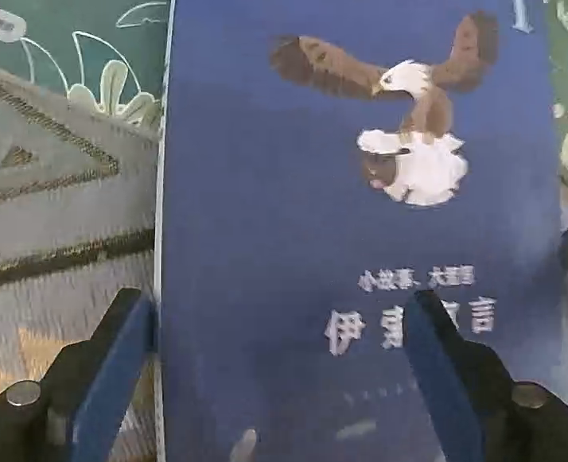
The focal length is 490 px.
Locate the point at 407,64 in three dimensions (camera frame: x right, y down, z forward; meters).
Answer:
(0.042, -0.056, 0.155)

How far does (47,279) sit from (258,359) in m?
0.061

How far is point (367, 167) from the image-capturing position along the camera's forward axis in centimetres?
14.6

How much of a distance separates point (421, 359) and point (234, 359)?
0.162 ft

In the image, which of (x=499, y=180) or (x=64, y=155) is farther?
(x=499, y=180)

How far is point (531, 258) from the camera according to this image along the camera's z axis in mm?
173

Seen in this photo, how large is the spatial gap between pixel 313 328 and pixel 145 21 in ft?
0.343

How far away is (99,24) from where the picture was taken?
130mm

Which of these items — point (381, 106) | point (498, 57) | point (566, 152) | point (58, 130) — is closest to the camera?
point (58, 130)

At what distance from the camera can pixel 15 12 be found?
119mm

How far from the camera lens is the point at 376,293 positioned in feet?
0.475

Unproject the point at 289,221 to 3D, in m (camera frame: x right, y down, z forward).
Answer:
(0.002, -0.003, 0.136)

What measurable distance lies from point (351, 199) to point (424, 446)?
87 millimetres

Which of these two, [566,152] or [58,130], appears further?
[566,152]

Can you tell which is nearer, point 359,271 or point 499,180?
point 359,271

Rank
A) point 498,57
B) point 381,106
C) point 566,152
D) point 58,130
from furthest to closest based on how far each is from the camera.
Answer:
point 566,152, point 498,57, point 381,106, point 58,130

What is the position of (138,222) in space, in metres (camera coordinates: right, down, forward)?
(-0.040, -0.002, 0.132)

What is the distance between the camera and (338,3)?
147mm

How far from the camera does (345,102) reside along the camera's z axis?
0.145m

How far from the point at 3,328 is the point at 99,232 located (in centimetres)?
3.8

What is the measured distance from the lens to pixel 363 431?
0.460 feet

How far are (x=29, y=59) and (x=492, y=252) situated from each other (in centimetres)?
16.5

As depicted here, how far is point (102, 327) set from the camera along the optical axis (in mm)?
97
